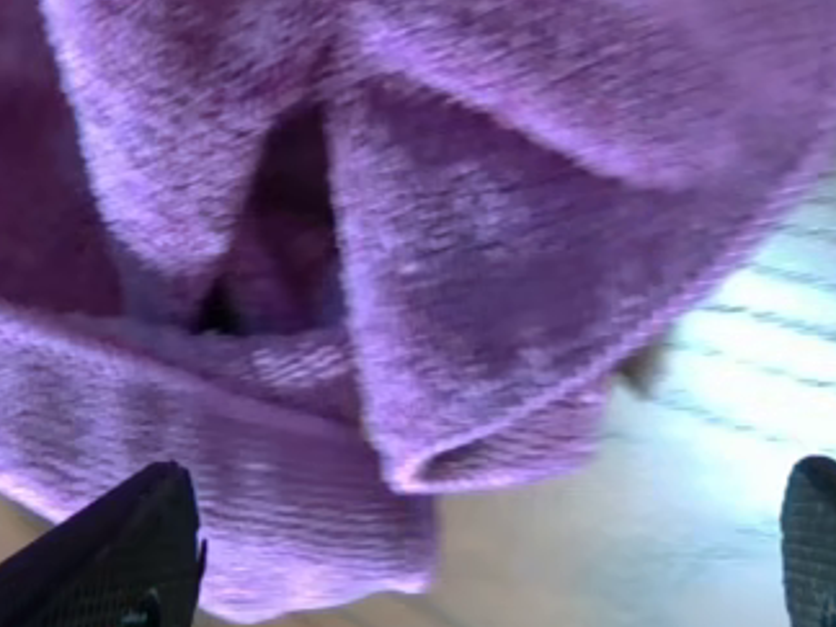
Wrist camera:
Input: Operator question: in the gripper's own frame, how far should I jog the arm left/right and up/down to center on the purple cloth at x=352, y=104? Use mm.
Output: 22 millimeters to the left; 30 millimeters up
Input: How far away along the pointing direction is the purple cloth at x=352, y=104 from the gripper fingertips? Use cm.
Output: 6.3 centimeters
